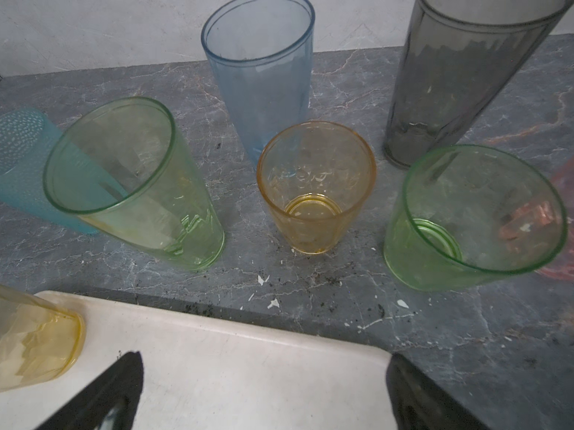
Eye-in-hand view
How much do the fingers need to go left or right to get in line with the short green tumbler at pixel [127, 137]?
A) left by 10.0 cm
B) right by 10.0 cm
A
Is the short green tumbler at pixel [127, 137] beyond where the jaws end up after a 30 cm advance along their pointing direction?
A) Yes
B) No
B
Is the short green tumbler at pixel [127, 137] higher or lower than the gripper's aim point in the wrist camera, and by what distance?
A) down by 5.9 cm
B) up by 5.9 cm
B
